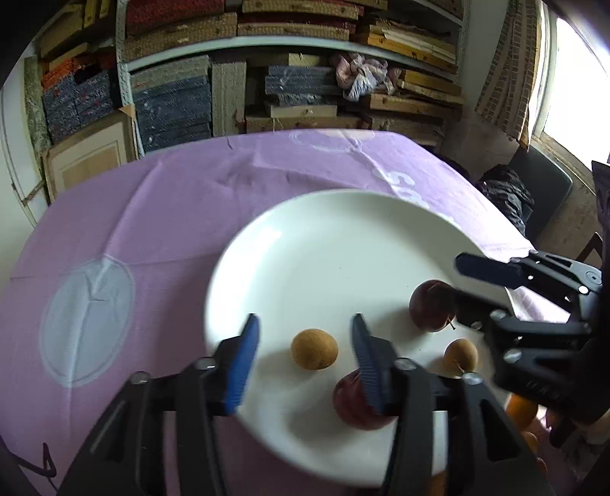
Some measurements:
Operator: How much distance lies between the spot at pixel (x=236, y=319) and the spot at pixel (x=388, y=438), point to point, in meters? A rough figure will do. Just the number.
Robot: 0.13
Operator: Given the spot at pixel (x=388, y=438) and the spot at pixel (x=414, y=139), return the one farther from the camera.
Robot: spot at pixel (x=414, y=139)
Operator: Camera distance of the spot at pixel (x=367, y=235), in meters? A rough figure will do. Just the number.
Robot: 0.23
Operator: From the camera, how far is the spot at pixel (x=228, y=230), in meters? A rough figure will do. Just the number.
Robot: 0.24
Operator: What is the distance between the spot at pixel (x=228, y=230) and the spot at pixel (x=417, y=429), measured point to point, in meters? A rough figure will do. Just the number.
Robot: 0.24
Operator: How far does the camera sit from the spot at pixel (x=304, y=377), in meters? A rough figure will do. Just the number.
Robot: 0.14
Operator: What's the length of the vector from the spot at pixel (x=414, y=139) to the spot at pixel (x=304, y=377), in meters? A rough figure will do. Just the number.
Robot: 1.50
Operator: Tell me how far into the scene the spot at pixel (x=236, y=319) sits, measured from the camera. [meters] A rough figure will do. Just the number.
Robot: 0.15
